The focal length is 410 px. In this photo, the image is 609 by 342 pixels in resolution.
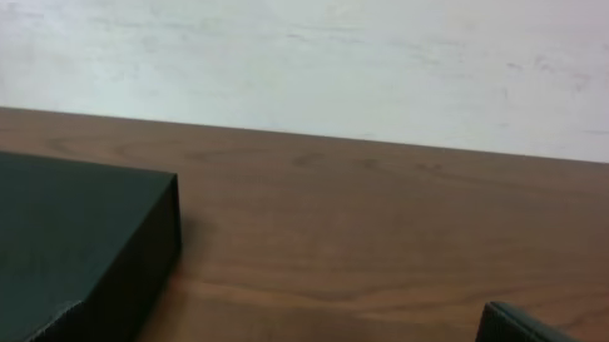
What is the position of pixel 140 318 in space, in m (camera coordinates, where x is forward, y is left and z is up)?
(0.279, 0.117, -0.106)

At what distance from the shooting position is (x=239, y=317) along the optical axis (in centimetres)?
30.2

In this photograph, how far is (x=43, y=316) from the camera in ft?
0.619

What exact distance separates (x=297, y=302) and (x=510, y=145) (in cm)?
46.4

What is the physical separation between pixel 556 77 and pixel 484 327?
59.7 centimetres

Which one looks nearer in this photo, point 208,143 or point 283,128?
point 208,143

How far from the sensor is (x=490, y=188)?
527 millimetres

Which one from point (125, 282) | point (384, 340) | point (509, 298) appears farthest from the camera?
point (509, 298)

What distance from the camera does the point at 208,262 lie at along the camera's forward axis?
351 millimetres

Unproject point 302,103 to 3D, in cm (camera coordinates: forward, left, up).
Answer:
(60.7, 0.4, 9.9)

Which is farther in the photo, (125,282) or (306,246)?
(306,246)

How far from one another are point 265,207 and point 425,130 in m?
0.307

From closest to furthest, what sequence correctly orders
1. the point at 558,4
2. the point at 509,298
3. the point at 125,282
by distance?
the point at 125,282 < the point at 509,298 < the point at 558,4

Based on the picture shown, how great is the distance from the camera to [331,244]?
0.391 m

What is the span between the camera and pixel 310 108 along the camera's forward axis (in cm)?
60.9

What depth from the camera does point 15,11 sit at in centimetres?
54.9

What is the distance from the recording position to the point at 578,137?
2.040ft

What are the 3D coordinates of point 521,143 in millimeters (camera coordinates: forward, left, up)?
(628, -325, 41)

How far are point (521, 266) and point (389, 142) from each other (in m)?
0.283

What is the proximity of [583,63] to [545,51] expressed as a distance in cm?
5.5

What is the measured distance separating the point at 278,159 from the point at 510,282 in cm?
30.0

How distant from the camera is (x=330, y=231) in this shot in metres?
0.411

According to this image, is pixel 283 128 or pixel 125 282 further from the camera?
pixel 283 128
